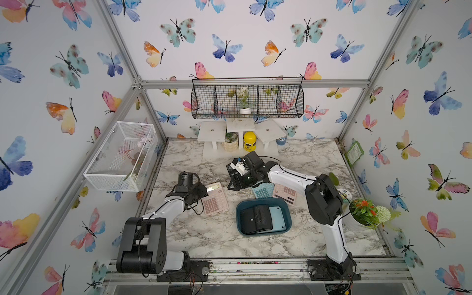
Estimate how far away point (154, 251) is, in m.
0.43
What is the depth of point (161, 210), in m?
0.53
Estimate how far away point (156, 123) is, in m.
1.14
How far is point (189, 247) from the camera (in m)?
0.81
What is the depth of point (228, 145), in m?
1.10
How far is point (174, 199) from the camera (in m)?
0.61
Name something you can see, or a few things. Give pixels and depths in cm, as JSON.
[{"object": "cream bubble plant pot", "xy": [230, 143], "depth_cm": 109.8}, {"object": "blue can", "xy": [282, 141], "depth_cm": 116.9}]
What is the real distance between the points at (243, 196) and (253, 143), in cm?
31.3
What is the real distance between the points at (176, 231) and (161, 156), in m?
0.54
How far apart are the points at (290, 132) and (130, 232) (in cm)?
101.5
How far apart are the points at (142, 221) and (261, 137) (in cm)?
72.1
